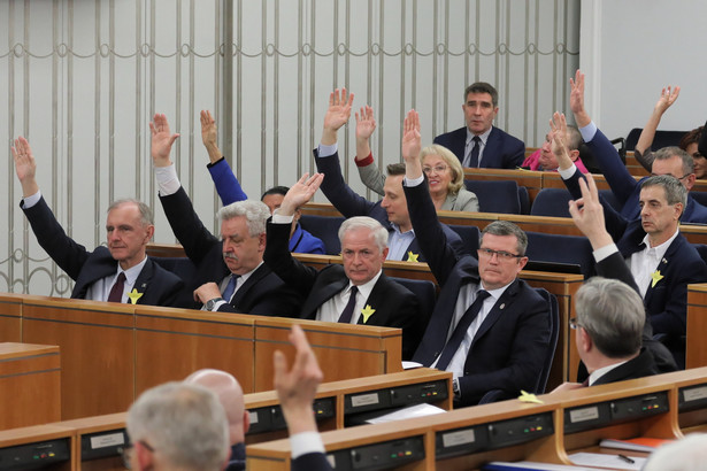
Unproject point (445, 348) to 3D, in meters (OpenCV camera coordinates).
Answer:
(0.35, 0.44, 9.55)

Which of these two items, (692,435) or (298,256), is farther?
(298,256)

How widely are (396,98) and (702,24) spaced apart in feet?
8.32

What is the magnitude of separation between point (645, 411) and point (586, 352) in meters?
0.29

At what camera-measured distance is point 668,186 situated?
10734 millimetres

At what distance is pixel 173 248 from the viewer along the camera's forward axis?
1243 centimetres

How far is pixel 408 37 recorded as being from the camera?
1878 centimetres

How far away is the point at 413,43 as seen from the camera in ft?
61.8

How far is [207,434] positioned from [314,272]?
6.64m

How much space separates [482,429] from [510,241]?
12.5 feet

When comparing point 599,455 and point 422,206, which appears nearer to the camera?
point 599,455

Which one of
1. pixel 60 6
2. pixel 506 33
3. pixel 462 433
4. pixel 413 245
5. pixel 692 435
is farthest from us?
pixel 506 33

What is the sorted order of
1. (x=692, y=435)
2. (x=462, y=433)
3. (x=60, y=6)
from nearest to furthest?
(x=692, y=435)
(x=462, y=433)
(x=60, y=6)

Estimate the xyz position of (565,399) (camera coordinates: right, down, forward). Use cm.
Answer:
(52, 40, 606)

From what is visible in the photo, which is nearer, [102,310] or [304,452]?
[304,452]

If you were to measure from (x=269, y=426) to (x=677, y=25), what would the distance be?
1348 centimetres

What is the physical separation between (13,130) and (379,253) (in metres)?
6.69

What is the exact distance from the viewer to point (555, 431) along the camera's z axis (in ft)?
19.5

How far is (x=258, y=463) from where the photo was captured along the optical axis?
4.98 meters

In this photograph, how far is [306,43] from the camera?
59.2 feet

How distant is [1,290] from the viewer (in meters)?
16.5

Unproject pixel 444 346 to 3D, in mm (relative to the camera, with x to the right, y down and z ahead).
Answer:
(351, 429, 9586)

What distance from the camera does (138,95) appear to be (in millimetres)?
16969
